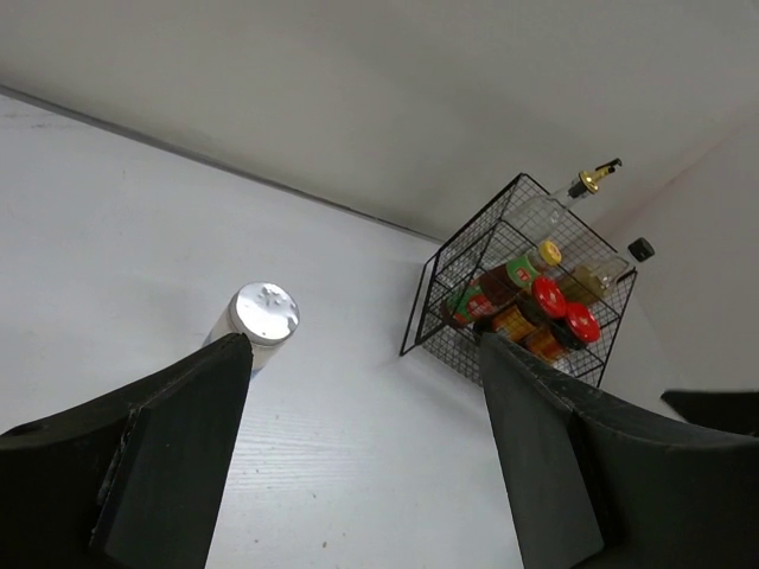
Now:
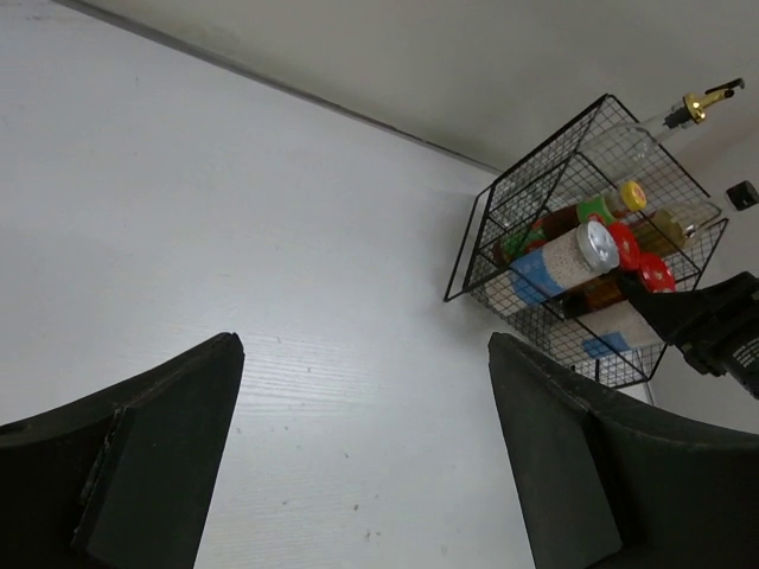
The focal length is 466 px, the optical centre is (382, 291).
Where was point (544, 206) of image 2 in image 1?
[478, 265]
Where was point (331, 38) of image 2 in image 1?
[290, 136]
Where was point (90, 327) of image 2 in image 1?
[78, 381]
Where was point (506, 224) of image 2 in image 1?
[449, 284]
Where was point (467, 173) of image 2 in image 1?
[414, 244]
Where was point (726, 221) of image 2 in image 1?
[635, 272]
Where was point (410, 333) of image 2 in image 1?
[370, 384]
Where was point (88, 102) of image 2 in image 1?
[81, 192]
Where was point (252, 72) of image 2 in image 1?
[222, 165]
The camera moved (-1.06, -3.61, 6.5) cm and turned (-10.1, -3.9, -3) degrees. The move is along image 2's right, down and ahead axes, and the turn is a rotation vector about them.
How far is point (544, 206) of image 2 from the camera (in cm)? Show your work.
Match in image 1: (478, 265)
Lens distortion: small
Without the rotation = (478, 265) rotated by (10.1, 3.9, 3) degrees = (518, 186)
Parallax in x = 518 - 544 = -26 px
Pixels from centre = 518 - 382 = 136 px
Depth = (focal length * move right - pixels from centre * move ahead) / parallax = (466 * (-1.06) - 136 * 6.5) / (-26) = (-493.96 - 884) / (-26) = -1377.96 / (-26) = 53.0 cm
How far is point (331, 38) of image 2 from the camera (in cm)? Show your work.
Match in image 1: (290, 136)
Lens distortion: small
Without the rotation = (290, 136) rotated by (10.1, 3.9, 3) degrees = (328, 36)
Parallax in x = 328 - 331 = -3 px, too small to triangulate
Depth by eye ~ 55.5 cm
